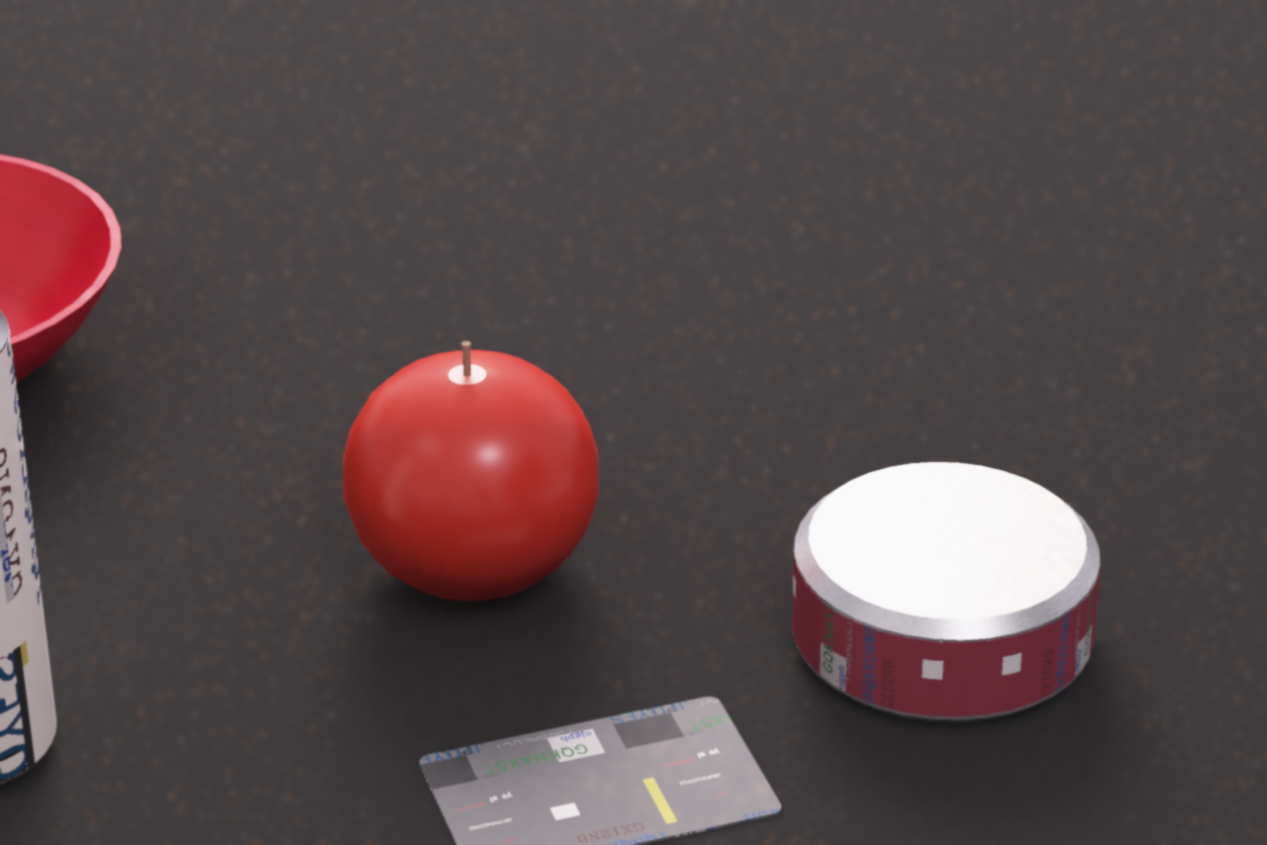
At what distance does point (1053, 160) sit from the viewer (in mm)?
1219

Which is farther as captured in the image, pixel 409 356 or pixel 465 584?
pixel 409 356

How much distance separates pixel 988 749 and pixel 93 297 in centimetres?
32.2

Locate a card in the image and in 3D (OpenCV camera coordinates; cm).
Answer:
(604, 781), at (-0.8, 9.6, 92.1)

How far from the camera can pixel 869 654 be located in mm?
934

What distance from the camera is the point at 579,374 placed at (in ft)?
3.604

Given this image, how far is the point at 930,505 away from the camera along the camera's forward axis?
971mm

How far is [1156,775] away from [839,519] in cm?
11.4

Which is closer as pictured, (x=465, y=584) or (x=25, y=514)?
(x=25, y=514)

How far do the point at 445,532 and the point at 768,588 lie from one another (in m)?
0.103

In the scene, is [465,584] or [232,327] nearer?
[465,584]

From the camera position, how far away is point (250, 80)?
4.187ft

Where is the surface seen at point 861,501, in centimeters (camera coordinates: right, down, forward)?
(6.5, 2.2, 97.3)

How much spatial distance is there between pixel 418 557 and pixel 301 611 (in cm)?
4.8

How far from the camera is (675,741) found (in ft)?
3.068

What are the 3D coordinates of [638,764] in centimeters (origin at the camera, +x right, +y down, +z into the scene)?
(0.1, 9.2, 92.7)

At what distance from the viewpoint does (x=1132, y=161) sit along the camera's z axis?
121.8 cm

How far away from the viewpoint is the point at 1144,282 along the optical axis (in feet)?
3.759
